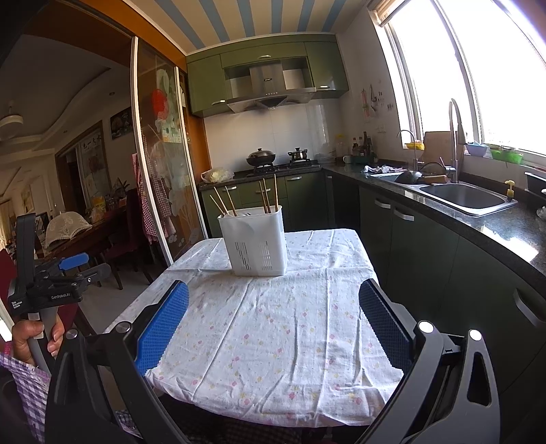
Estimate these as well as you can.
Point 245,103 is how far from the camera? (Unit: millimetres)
That's 1991 mm.

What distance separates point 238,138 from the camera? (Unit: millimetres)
It's about 2405 mm away.

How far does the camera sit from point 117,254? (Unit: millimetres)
Maybe 1686 mm.

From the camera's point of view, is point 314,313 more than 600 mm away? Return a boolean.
false

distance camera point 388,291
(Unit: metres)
0.907 m or so.

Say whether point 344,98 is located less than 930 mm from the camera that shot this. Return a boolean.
false

